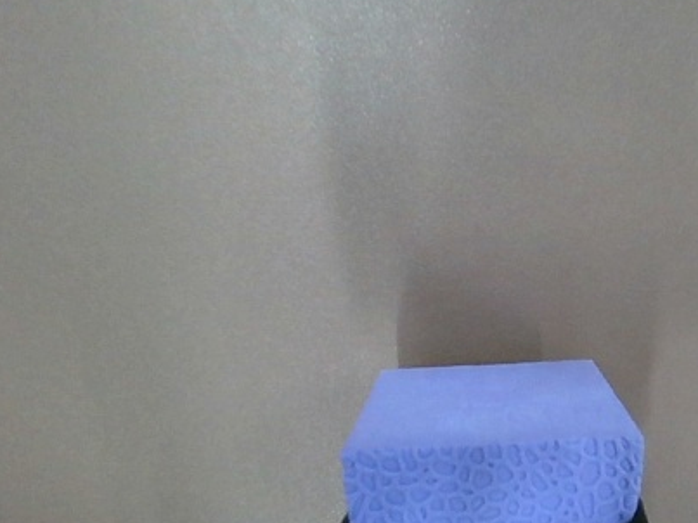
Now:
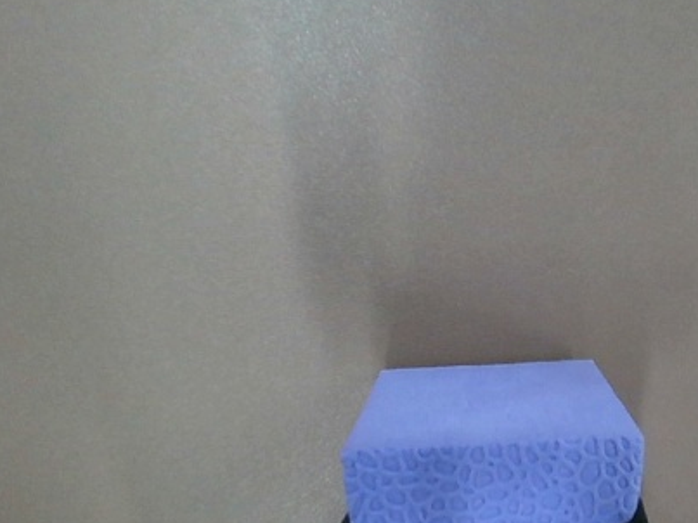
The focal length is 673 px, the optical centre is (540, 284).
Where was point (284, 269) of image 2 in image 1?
[300, 258]
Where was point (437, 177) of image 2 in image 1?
[459, 170]
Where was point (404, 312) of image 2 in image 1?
[420, 307]
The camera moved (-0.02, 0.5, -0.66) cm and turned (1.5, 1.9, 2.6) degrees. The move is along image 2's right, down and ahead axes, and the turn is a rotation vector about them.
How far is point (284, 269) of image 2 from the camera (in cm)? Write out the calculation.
Same point in image 1: (300, 258)
Lens distortion: small
Without the rotation = (300, 258) rotated by (-1.5, -1.9, -2.6) degrees = (274, 287)
Disparity in y = 287 − 269 = 18 px
Pixels from centre = 287 − 284 = 3 px
Depth = (focal length × move down − pixels from centre × move ahead) ÷ disparity = (673 × 0.5 − 3 × (-0.66)) ÷ 18 = (336.5 − (-1.98)) ÷ 18 = 338.48 ÷ 18 = 18.8 cm
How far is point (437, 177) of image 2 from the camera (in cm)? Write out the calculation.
Same point in image 1: (459, 170)
Lens distortion: small
Without the rotation = (459, 170) rotated by (-1.5, -1.9, -2.6) degrees = (432, 192)
Disparity in y = 192 − 177 = 15 px
Pixels from centre = 192 − 284 = -92 px
Depth = (focal length × move down − pixels from centre × move ahead) ÷ disparity = (673 × 0.5 − (-92) × (-0.66)) ÷ 15 = (336.5 − 60.72) ÷ 15 = 275.78 ÷ 15 = 18.4 cm
